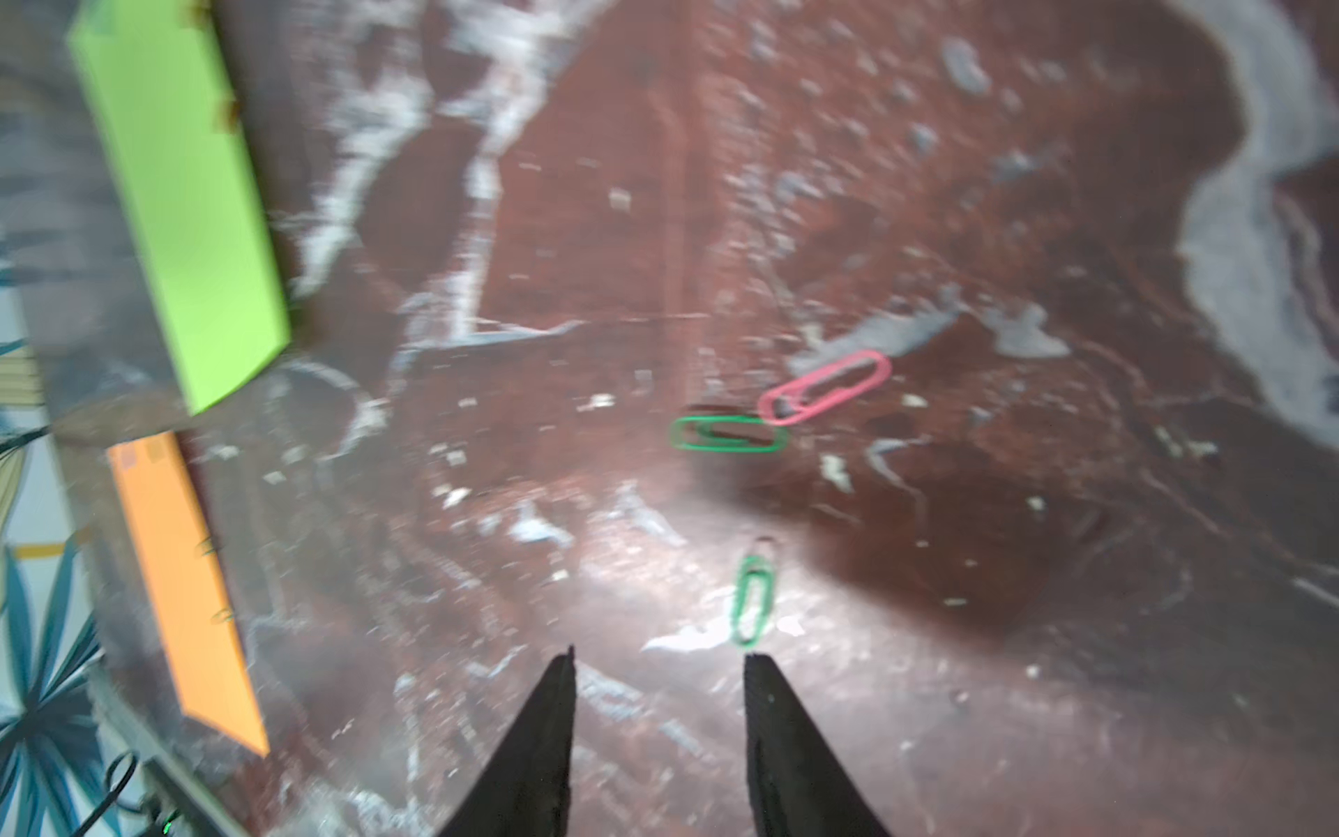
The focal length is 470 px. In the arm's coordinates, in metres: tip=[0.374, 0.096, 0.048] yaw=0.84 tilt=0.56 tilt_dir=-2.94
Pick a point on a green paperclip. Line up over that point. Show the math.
Green paperclip: pixel (754, 602)
Spot straight below the gripper: (722, 594)
Error right in the image: about 0.009 m
Error up in the image: about 0.000 m
Image right, in the arm's axes = (cos(yaw), sin(yaw)) = (cos(0.84), sin(0.84)) = (0.667, 0.745)
Image up, in the arm's axes = (-sin(yaw), cos(yaw)) = (-0.745, 0.667)
Move = error right * image right + error up * image up = 0.009 * (0.667, 0.745) + 0.000 * (-0.745, 0.667) = (0.006, 0.007) m
Goal = tip + move = (0.374, 0.096) + (0.006, 0.007) = (0.380, 0.103) m
Distance to move = sqrt(0.006^2 + 0.007^2) = 0.009 m
Lined up before moving (within 0.02 m)? 0.009 < 0.02, so yes
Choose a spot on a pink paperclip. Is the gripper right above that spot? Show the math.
Pink paperclip: pixel (826, 386)
Spot straight below the gripper: (722, 594)
Error right in the image: about 0.025 m
Error up in the image: about 0.055 m
Image right, in the arm's axes = (cos(yaw), sin(yaw)) = (cos(0.84), sin(0.84)) = (0.667, 0.745)
Image up, in the arm's axes = (-sin(yaw), cos(yaw)) = (-0.745, 0.667)
Move = error right * image right + error up * image up = 0.025 * (0.667, 0.745) + 0.055 * (-0.745, 0.667) = (-0.024, 0.055) m
Goal = tip + move = (0.374, 0.096) + (-0.024, 0.055) = (0.350, 0.151) m
Distance to move = sqrt((-0.024)^2 + 0.055^2) = 0.060 m
Lined up (within 0.02 m)? 0.060 >= 0.02, so no
